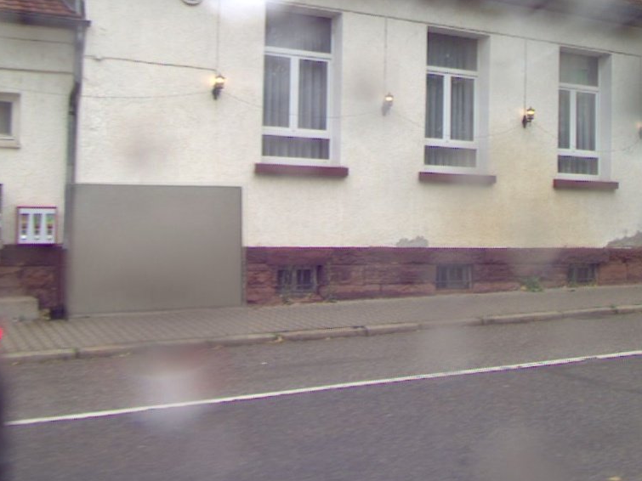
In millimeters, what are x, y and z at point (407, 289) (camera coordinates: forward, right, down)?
(14039, 1439, 771)

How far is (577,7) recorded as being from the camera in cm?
1552

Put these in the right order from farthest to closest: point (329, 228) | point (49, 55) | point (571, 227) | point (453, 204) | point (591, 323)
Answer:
point (571, 227) → point (453, 204) → point (329, 228) → point (49, 55) → point (591, 323)

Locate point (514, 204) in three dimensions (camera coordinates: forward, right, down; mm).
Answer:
(15214, 3495, -631)

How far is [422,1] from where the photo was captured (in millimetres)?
14031

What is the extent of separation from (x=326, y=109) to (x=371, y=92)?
0.78m

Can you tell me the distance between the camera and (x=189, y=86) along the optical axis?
39.9 ft

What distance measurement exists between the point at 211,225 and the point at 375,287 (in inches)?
129

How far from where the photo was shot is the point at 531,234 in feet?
50.6

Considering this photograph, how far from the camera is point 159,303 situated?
37.6 ft

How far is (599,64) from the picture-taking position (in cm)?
1636

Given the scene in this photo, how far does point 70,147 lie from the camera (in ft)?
38.5

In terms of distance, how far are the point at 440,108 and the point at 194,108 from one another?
4724 mm

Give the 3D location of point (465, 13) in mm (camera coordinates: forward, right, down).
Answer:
(14482, 2536, -3836)

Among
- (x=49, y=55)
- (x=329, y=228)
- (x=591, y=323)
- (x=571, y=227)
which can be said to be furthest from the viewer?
(x=571, y=227)

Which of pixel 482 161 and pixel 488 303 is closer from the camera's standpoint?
pixel 488 303

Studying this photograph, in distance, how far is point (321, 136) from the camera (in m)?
13.7

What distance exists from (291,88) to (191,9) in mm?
2078

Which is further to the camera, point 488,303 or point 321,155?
point 321,155

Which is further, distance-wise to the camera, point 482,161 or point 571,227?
point 571,227

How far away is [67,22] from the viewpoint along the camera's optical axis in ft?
37.1

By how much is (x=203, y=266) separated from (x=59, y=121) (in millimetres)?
2846

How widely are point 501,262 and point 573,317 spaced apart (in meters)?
3.47
